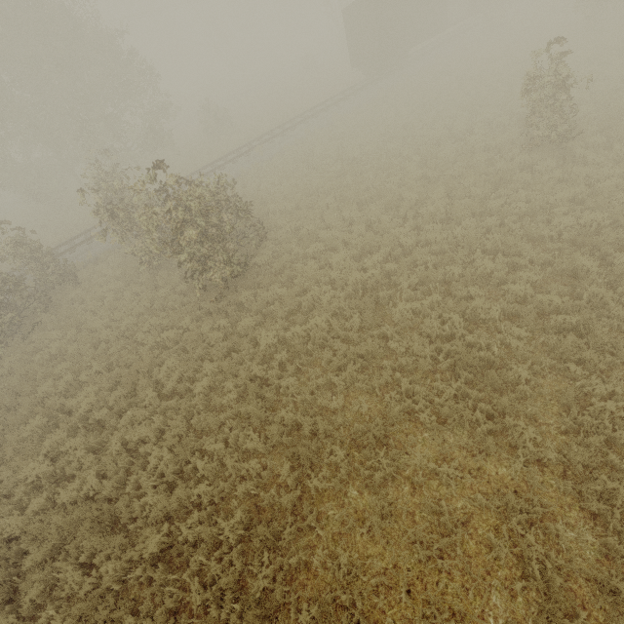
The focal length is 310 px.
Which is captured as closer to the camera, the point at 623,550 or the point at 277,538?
the point at 623,550

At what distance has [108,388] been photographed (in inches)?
404

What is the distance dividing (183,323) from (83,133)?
2072 cm

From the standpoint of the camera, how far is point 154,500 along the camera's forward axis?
6.88 m

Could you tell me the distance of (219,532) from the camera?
583 centimetres

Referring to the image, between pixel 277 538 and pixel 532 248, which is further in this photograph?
pixel 532 248

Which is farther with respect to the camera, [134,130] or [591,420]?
[134,130]

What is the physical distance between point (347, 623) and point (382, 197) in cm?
1330

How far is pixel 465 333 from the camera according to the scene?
778cm

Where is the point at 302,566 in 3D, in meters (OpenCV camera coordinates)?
(-0.17, 4.62, 5.66)

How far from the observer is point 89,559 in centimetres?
676

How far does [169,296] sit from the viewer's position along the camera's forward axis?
12.5 metres

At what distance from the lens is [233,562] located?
19.2ft

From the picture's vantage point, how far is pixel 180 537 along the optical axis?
6133 mm

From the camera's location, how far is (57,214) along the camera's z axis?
83.5 ft

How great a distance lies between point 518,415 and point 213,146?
28.9m

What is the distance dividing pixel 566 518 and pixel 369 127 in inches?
811

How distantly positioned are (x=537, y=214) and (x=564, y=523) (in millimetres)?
8959

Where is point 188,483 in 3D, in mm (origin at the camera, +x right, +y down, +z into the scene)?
(-2741, 3803, 6934)

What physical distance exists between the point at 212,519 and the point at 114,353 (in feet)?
24.6

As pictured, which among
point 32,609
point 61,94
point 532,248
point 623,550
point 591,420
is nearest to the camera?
point 623,550

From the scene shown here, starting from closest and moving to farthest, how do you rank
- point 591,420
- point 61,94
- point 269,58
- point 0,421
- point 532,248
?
1. point 591,420
2. point 532,248
3. point 0,421
4. point 61,94
5. point 269,58
